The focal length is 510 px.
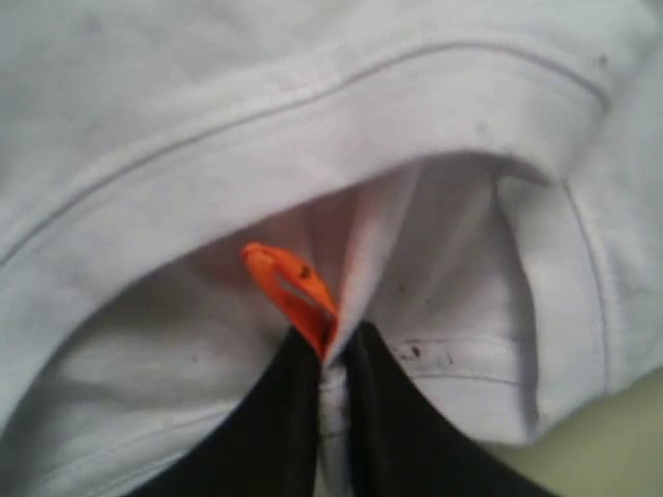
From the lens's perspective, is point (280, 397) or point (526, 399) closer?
point (280, 397)

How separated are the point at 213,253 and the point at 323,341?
0.095 ft

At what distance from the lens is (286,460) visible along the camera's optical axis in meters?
0.066

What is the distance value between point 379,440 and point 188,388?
0.170ft

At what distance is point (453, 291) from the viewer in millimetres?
121

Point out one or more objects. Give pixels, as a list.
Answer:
- orange tag [289,290]

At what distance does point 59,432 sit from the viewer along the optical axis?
10.4cm

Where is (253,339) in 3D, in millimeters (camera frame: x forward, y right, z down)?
(111, -17, 25)

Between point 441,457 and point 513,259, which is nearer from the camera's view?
point 441,457

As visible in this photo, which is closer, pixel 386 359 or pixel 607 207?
pixel 386 359

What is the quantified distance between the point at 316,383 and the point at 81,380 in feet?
0.158

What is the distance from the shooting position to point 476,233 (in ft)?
0.395

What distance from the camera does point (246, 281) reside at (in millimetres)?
109

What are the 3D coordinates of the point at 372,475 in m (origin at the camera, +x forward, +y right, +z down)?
(0.062, 0.005, 0.030)

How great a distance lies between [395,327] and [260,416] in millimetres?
48

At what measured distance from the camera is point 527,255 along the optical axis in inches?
4.71

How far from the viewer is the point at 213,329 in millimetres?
109

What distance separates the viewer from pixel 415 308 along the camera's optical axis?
119mm
